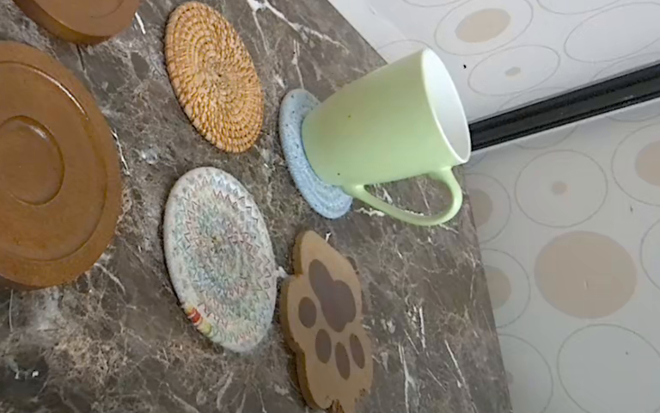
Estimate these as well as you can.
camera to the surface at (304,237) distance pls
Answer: The surface at (304,237) lies at roughly 0.452 m from the camera.
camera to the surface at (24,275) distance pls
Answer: The surface at (24,275) lies at roughly 0.221 m from the camera.
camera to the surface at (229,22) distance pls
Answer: The surface at (229,22) lies at roughly 0.433 m from the camera.
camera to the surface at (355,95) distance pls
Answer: The surface at (355,95) lies at roughly 0.462 m from the camera.
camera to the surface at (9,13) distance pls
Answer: The surface at (9,13) lies at roughly 0.252 m from the camera.
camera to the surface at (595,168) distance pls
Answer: The surface at (595,168) lies at roughly 0.916 m from the camera.
